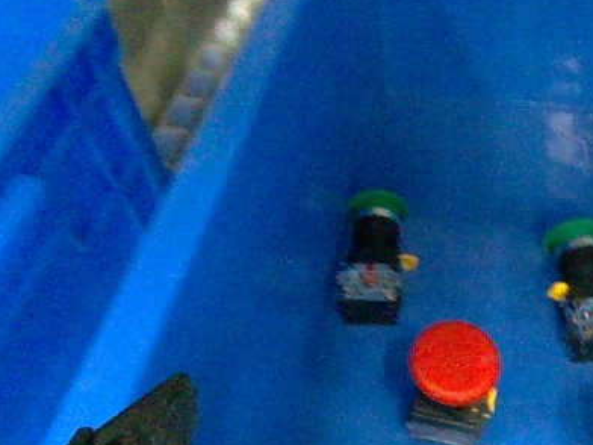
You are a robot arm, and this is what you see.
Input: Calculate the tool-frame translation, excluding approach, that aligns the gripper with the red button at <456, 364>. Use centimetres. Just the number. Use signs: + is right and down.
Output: [2.4, 10.7]
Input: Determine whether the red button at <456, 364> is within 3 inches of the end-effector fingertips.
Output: nope
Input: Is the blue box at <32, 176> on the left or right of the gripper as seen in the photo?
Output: left
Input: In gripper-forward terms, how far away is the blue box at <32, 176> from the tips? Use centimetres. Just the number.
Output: 15.3
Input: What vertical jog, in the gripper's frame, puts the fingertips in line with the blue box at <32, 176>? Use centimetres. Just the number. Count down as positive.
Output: 2.0
